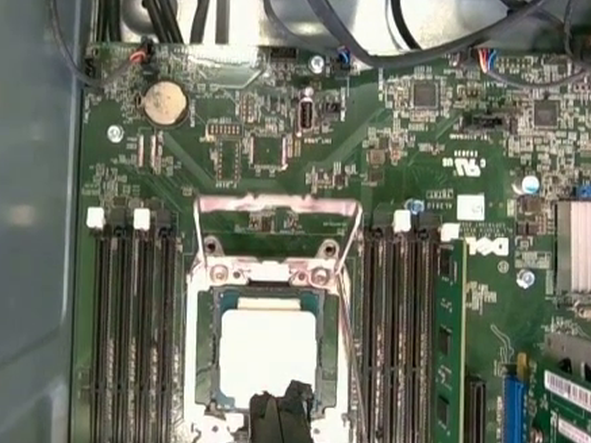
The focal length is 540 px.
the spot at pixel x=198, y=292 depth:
24.9 cm
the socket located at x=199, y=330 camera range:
24.9 cm
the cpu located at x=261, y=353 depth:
24.5 cm
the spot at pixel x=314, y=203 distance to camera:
25.6 cm
